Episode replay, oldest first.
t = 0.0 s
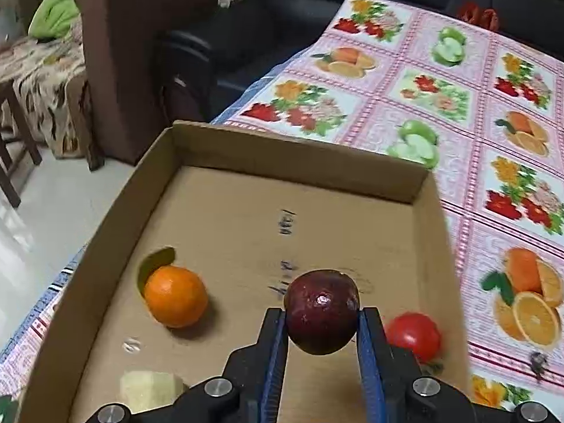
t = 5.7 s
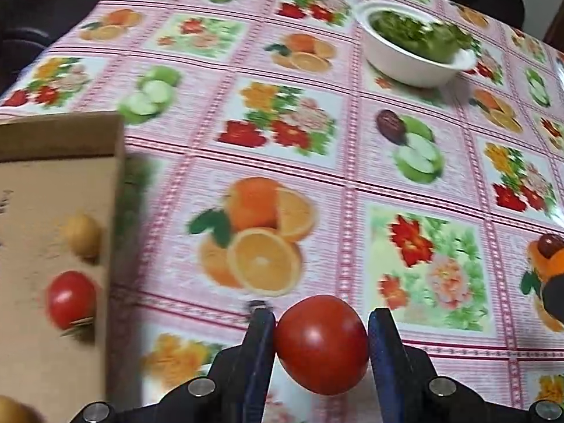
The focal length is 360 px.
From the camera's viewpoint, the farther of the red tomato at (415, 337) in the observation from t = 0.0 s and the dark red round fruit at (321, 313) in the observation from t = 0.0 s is the red tomato.
